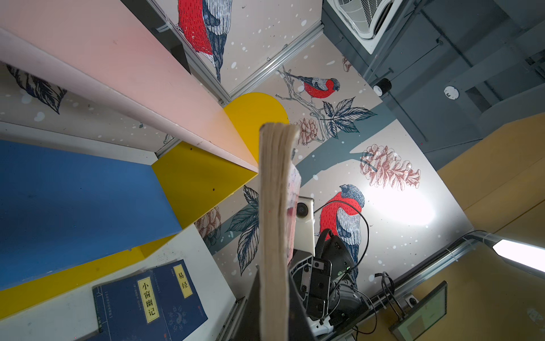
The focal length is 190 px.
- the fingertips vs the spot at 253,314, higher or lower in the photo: higher
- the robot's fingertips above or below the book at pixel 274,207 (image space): below
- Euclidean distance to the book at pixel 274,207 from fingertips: 1.7 inches
